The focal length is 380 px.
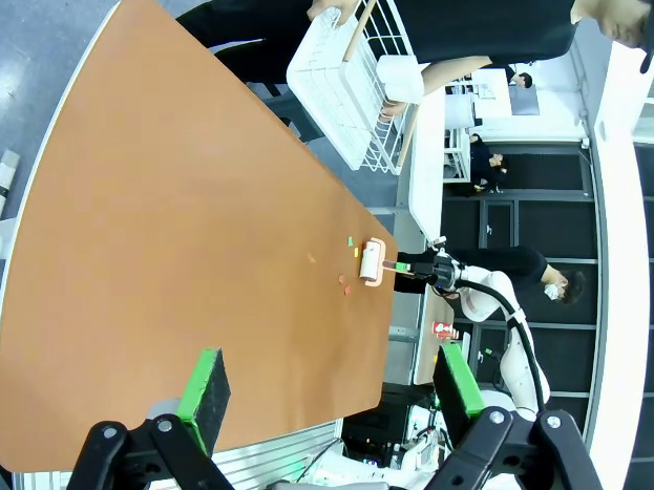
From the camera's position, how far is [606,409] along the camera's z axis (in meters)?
2.669

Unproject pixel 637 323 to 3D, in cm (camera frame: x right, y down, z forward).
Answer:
(300.5, 74.6, 274.2)

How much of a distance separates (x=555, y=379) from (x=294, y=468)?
344.9 cm

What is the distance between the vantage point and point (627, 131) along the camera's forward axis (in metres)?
3.157

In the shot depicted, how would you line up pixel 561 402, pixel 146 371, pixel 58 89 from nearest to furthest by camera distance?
pixel 146 371
pixel 58 89
pixel 561 402

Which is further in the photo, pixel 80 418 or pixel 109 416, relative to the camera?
pixel 109 416

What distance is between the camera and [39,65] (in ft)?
2.938

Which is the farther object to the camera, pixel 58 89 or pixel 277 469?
pixel 58 89

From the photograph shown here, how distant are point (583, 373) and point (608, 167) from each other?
217.4 cm

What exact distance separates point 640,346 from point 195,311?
3966mm

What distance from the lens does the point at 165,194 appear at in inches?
17.80

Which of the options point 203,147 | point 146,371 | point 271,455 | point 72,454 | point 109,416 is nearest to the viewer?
point 72,454

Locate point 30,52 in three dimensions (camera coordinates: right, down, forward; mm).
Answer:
(-970, -636, 855)

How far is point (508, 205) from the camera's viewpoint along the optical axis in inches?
154.18

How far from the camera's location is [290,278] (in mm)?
726

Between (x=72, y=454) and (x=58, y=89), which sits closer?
(x=72, y=454)

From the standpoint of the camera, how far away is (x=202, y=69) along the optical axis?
19.38 inches

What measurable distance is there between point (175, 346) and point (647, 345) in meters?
4.043

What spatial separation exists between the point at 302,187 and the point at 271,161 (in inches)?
4.60

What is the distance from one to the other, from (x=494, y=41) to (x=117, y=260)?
895 mm

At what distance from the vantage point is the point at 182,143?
0.471 m

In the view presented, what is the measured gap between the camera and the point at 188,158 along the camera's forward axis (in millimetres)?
485

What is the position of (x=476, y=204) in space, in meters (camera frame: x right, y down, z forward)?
(1.689, -0.468, 4.080)
